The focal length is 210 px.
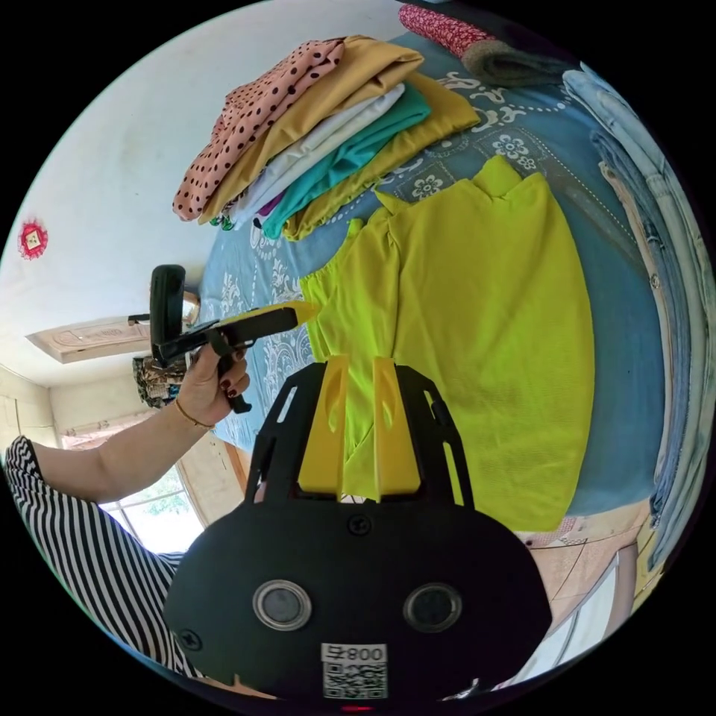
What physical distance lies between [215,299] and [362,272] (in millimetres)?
1087

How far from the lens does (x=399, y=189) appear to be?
0.967 ft

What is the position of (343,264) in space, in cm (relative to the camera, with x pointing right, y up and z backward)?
(-2.6, 16.9, -33.6)

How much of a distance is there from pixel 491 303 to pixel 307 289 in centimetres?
34.5

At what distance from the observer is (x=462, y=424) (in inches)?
10.57

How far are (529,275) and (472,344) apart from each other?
11.5 centimetres

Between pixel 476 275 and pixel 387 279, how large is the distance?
4.93 inches

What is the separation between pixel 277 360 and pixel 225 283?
0.619m

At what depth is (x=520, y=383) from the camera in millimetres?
215

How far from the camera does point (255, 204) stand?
1.008ft

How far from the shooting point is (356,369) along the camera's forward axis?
35.5cm

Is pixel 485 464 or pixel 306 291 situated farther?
pixel 306 291

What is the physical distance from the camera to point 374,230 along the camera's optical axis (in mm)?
284

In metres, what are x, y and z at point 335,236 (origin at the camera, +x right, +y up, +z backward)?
(-0.046, 0.252, -0.371)

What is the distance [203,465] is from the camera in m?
3.549

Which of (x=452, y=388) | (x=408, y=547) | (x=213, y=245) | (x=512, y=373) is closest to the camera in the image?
(x=408, y=547)

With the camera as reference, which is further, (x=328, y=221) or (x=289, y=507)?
(x=328, y=221)

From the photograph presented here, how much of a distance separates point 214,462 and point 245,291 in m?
4.863

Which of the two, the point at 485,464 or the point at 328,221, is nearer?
the point at 485,464

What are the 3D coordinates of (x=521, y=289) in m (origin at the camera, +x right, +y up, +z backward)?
(0.196, 0.087, -0.196)

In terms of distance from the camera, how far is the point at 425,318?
0.904ft

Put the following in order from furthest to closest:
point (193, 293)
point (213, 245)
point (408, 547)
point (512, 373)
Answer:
point (193, 293) > point (213, 245) > point (512, 373) > point (408, 547)

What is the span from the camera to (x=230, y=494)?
3711 mm
